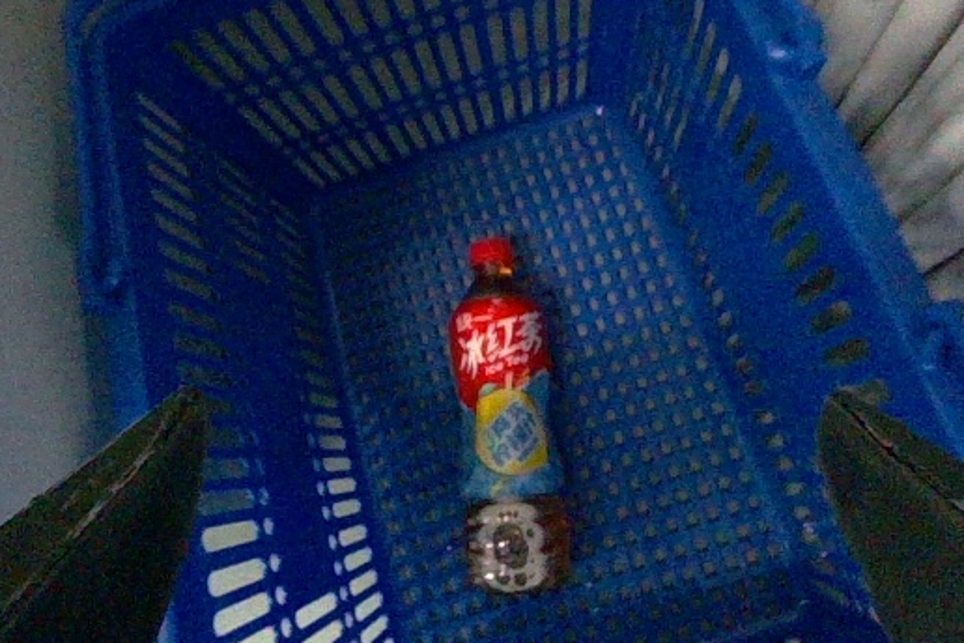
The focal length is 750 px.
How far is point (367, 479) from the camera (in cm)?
51.6
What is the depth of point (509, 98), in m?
0.56
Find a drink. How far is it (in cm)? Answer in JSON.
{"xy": [501, 419], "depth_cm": 46.1}
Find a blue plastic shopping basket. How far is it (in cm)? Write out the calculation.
Position in the image: (725, 38)
Edges: (142, 365), (887, 210)
Span in pixels = √((887 - 142)² + (365 - 210)²) = 761 px
Physical span ≈ 31.2 cm
Distance from the camera = focal length · physical span / span in pixels = 750 · 31.2 / 761 = 30.7 cm
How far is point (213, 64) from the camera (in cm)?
43.2
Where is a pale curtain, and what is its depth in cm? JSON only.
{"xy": [931, 0], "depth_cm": 35.2}
